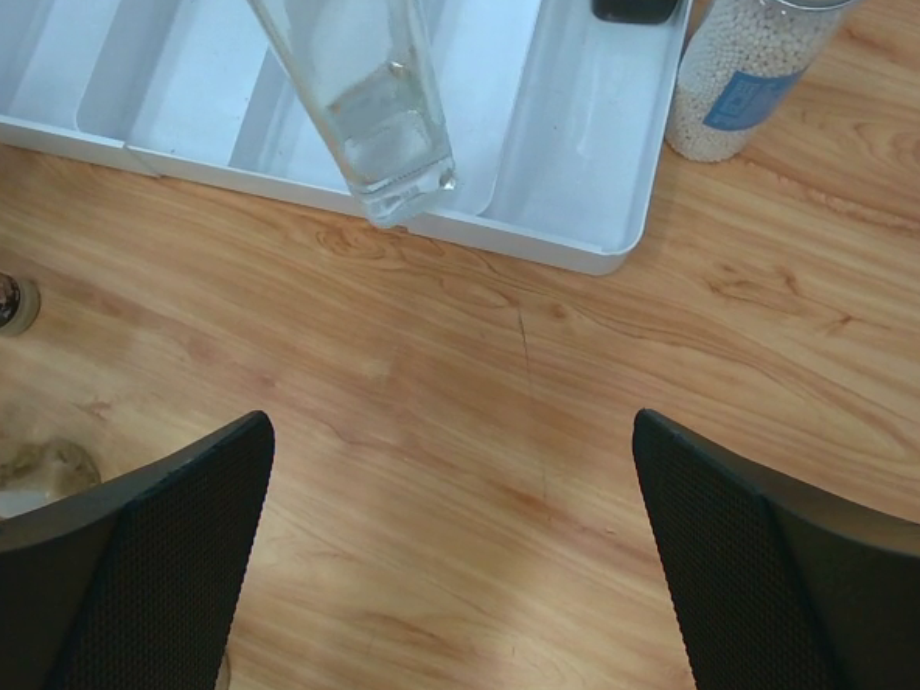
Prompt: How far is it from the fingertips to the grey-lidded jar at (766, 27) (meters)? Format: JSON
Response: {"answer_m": 0.239}

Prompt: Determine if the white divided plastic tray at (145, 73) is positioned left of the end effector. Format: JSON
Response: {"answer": true}

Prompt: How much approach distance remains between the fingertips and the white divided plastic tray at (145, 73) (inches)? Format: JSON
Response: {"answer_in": 12.7}

